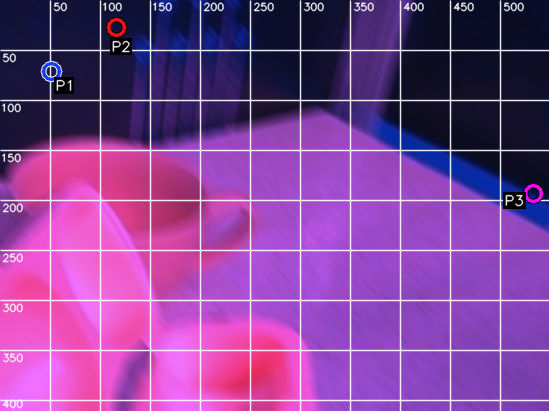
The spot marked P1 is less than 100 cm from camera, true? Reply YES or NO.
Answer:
YES
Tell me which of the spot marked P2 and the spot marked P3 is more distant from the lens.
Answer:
the spot marked P3
